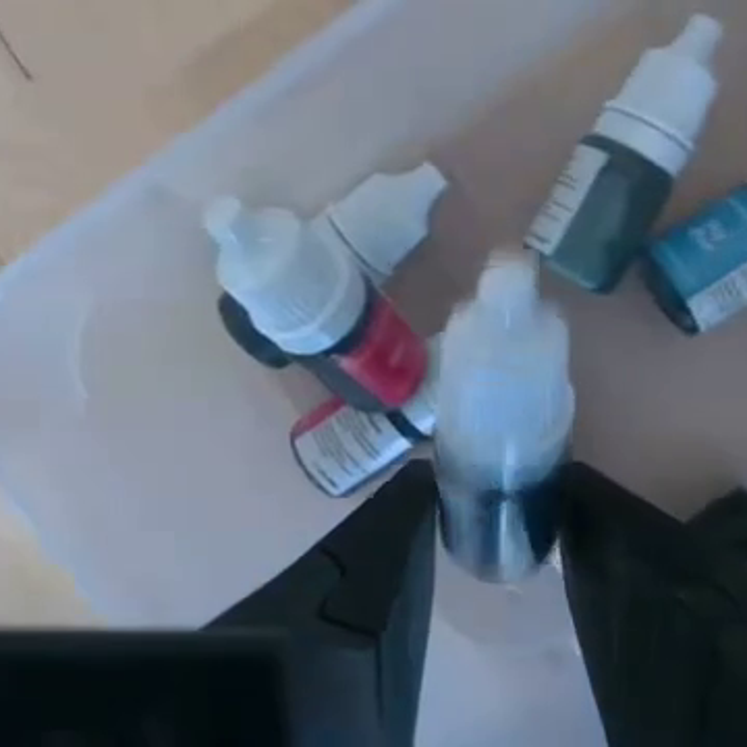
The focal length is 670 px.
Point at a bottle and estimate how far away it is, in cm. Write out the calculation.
Location: (609, 198)
Endpoints: (597, 123), (679, 171)
Size in the image = sqrt((679 - 597)^2 + (171 - 123)^2) = 95 px
Actual size: about 1.6 cm
Distance = focal length * actual size / size in the image = 670 * 1.6 / 95 = 11.3 cm
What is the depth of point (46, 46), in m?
0.134
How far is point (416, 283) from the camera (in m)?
0.138
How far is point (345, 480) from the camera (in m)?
0.131
